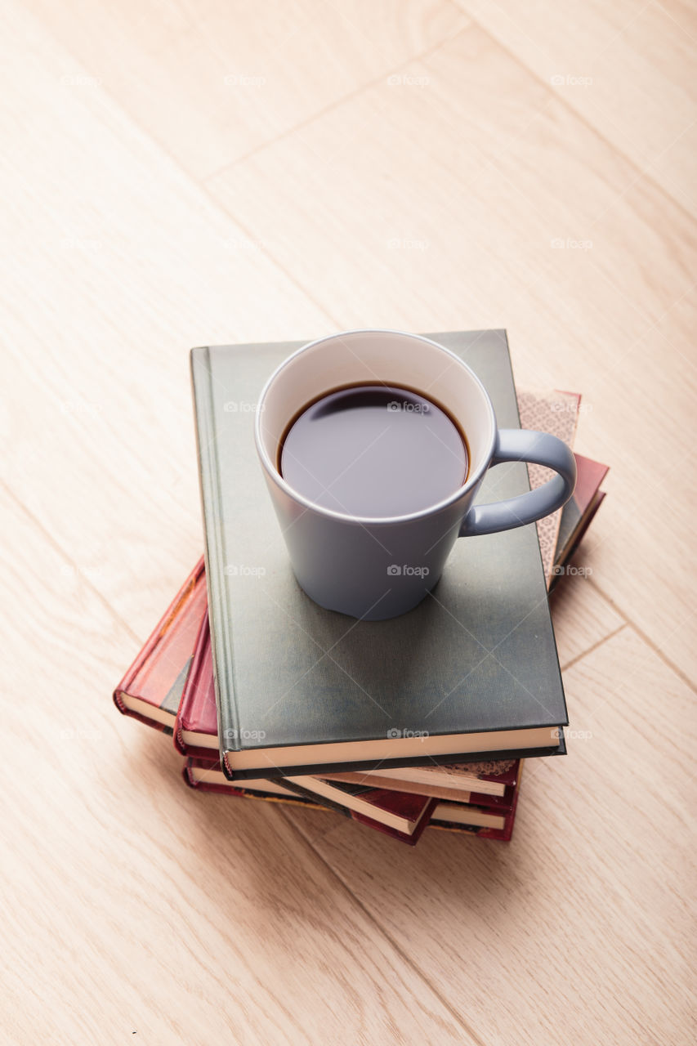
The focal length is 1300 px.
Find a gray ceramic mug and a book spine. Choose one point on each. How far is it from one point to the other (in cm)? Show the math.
Gray ceramic mug: pixel (413, 538), depth ≈ 46.5 cm
Book spine: pixel (216, 555), depth ≈ 53.5 cm
Gap in the image plane ≈ 7.8 cm
Depth gap = 53.5 - 46.5 = 7.0 cm
Distance = sqrt(gap in the image plane^2 + depth gap^2) = sqrt(7.8^2 + 7.0^2) = 10.5 cm
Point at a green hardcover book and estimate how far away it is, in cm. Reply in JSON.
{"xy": [346, 660], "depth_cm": 51.4}
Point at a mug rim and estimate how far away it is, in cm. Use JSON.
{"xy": [369, 518], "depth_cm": 45.7}
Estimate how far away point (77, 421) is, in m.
0.67
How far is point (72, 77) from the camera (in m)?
0.77
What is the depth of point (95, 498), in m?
0.65
